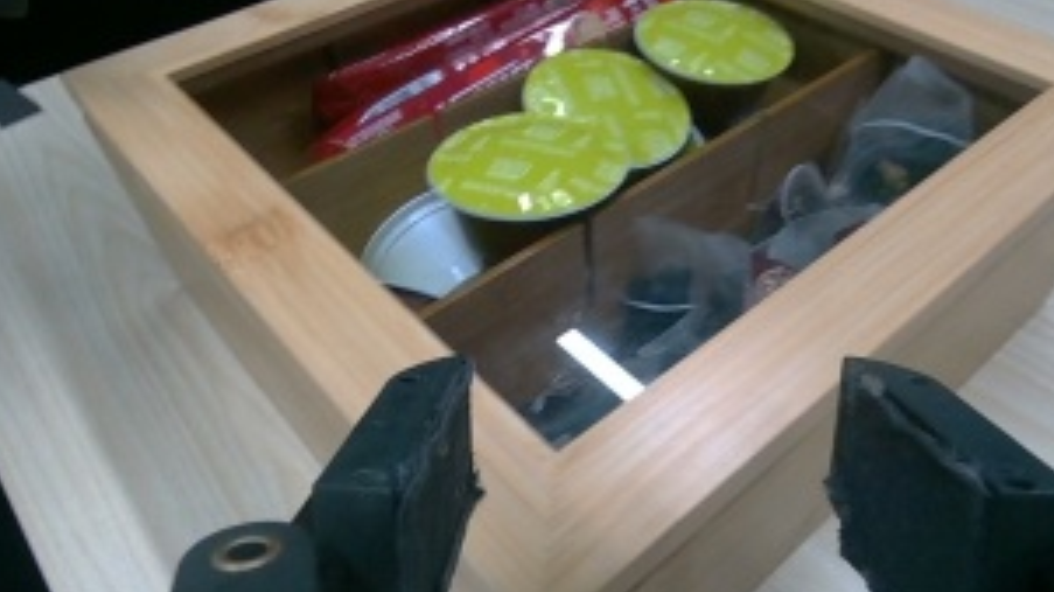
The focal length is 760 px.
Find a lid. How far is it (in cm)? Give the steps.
Pixel: (709, 40)
Endpoints: (639, 43), (793, 43)
Apparent size = 793 − 639 = 154 px
Actual size ≈ 5.3 cm
Distance from the camera = focal length × actual size ÷ apparent size = 760 × 5.3 ÷ 154 = 26.2 cm
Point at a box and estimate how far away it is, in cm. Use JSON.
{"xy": [642, 520], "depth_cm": 12.5}
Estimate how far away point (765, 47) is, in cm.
25.4
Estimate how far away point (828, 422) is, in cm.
15.7
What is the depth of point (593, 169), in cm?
19.9
